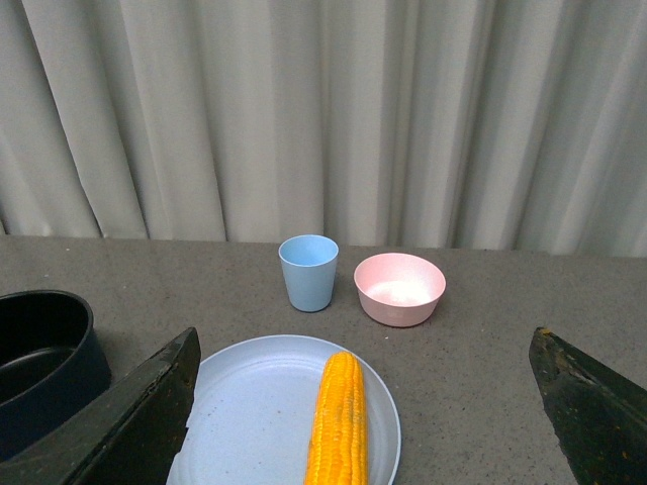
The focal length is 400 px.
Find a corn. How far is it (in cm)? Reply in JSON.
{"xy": [338, 454], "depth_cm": 31.4}
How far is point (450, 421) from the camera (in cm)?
39.9
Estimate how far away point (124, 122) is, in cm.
64.1
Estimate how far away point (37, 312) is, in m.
0.454
